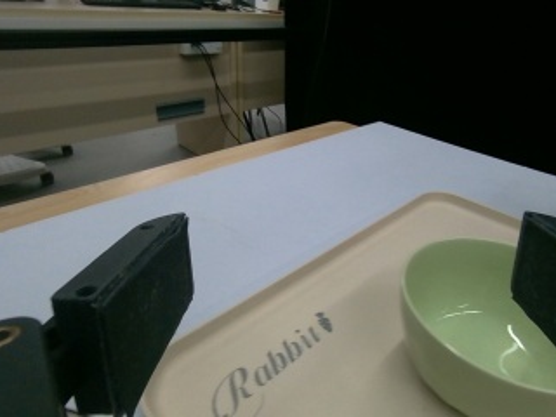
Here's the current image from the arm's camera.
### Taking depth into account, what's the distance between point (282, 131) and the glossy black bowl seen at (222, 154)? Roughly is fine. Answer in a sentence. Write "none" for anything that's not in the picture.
none

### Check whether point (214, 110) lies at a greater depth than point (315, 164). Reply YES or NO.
YES

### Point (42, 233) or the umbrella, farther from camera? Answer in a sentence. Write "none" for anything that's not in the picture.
none

